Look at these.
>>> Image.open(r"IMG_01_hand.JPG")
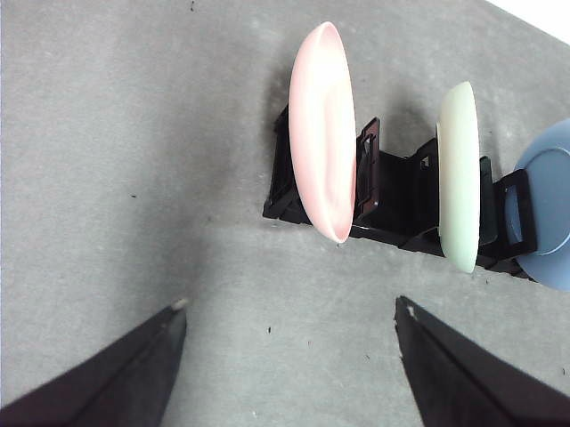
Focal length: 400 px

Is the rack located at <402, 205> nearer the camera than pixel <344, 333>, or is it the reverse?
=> Pixel <344, 333>.
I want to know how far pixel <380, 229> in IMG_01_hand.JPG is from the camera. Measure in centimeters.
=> About 44.6 centimeters.
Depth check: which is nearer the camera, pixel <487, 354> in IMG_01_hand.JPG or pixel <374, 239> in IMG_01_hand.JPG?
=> Pixel <487, 354> in IMG_01_hand.JPG.
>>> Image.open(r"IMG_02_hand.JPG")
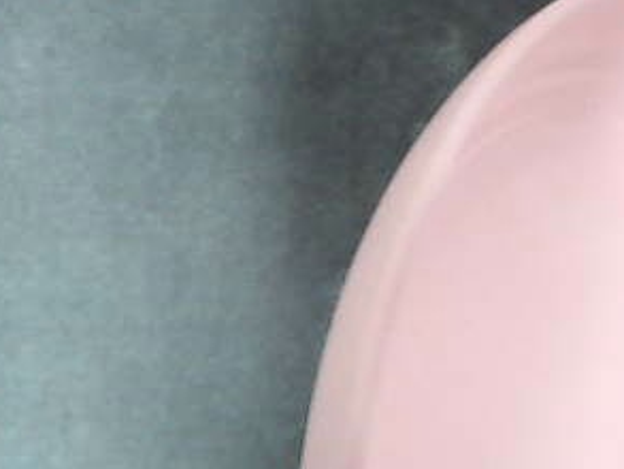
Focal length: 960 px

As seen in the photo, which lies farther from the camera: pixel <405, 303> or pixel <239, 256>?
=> Pixel <239, 256>.
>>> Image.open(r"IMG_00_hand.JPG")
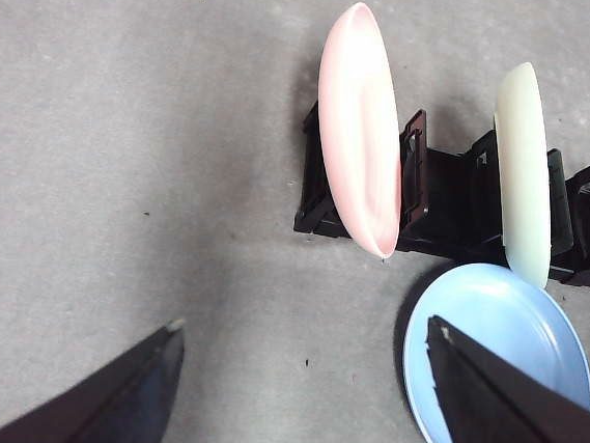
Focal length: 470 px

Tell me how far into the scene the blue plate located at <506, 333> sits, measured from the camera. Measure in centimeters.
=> About 44.5 centimeters.
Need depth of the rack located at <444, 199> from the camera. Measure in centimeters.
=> About 48.3 centimeters.
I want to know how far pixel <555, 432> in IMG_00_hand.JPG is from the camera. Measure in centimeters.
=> About 7.1 centimeters.
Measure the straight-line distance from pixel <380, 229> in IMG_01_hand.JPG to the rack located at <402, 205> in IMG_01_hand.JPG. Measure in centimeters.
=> About 6.2 centimeters.
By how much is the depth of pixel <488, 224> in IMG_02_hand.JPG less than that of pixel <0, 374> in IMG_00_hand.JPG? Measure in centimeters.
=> 15.5 centimeters.
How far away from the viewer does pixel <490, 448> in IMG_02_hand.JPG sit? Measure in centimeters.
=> About 17.3 centimeters.
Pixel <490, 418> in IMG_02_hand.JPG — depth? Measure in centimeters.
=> About 17.3 centimeters.
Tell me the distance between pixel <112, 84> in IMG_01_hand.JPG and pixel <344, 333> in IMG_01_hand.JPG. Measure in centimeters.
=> About 34.8 centimeters.
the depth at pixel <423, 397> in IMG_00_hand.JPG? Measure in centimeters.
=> About 40.1 centimeters.
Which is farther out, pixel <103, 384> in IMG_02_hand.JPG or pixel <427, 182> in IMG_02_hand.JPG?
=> Pixel <103, 384> in IMG_02_hand.JPG.
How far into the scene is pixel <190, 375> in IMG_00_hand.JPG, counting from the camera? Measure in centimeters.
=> About 36.2 centimeters.
